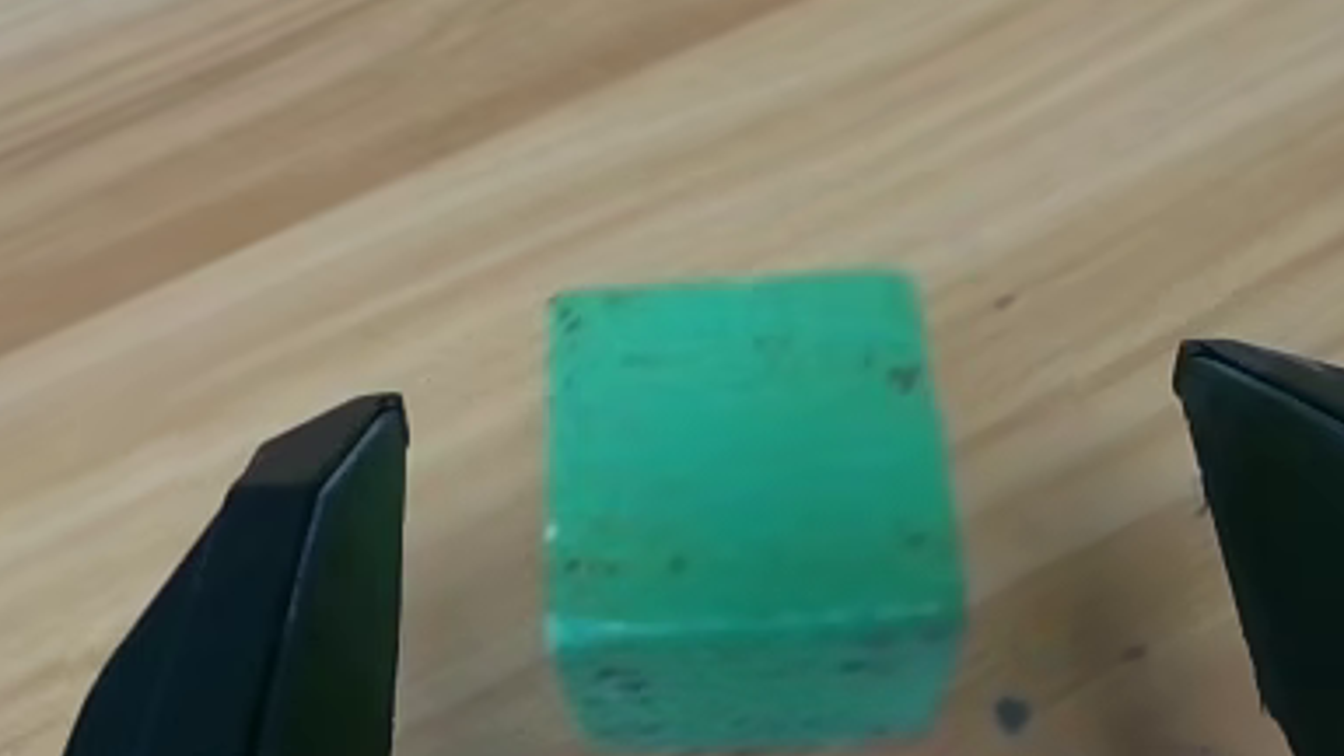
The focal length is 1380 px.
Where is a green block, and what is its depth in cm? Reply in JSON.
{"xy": [750, 477], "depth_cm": 13.6}
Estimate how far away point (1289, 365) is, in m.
0.108
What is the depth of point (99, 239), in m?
0.211
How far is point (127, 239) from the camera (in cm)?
21.0
